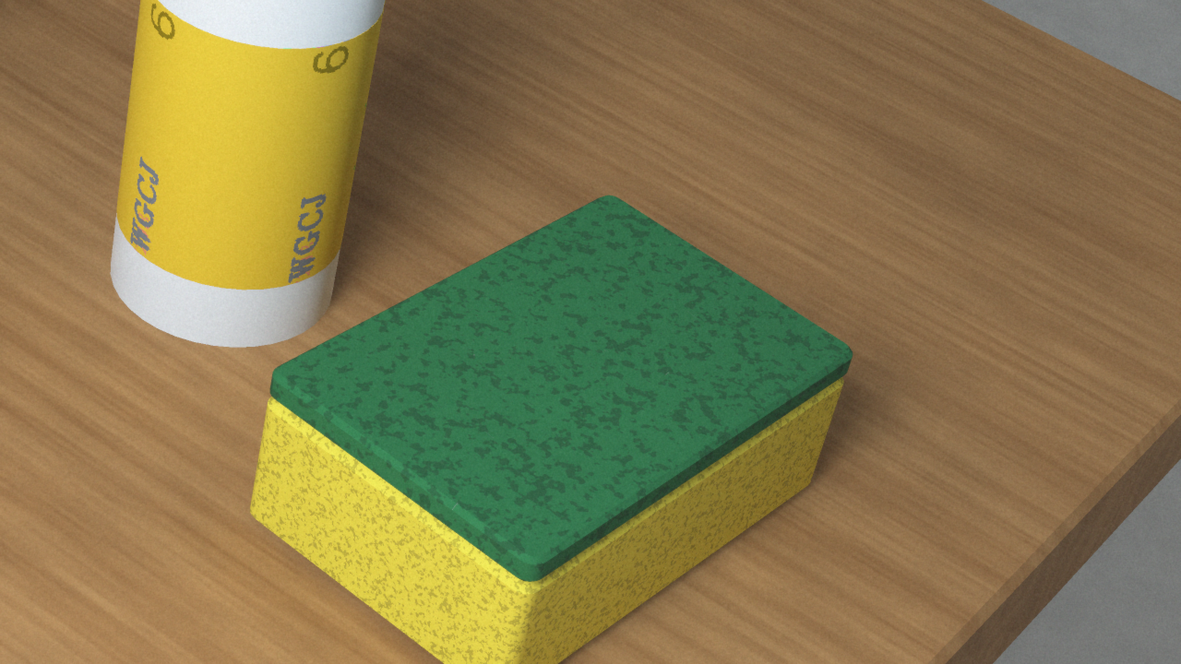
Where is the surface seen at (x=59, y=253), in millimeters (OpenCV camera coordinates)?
(-112, -17, 546)

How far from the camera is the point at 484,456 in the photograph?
0.465 metres

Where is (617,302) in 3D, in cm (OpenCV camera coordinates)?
(0.5, -0.6, 51.0)

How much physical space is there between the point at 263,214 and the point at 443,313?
0.045 m

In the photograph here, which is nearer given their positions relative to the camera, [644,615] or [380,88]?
[644,615]

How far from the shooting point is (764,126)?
2.113 feet

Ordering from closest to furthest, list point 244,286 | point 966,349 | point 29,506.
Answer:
point 29,506 < point 244,286 < point 966,349

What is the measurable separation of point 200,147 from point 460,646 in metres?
0.113

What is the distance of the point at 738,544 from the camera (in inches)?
20.33

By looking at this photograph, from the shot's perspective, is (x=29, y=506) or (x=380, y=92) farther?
(x=380, y=92)

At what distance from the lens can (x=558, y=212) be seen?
23.46 inches

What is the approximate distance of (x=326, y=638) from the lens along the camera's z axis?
1.549 ft

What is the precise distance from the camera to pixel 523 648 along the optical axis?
46.0cm

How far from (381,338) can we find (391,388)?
0.015 m

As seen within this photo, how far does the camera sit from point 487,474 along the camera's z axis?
46.1 cm

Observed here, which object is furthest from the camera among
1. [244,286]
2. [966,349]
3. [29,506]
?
[966,349]

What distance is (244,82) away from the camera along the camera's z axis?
49.4cm

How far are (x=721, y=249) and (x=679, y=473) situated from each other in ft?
0.434

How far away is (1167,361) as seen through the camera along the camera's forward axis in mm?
598

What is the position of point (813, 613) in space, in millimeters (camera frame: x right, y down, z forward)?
(43, 55, 505)

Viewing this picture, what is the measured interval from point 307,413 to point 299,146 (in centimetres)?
6.4

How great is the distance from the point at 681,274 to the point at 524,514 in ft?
0.281

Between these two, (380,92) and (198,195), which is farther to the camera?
(380,92)
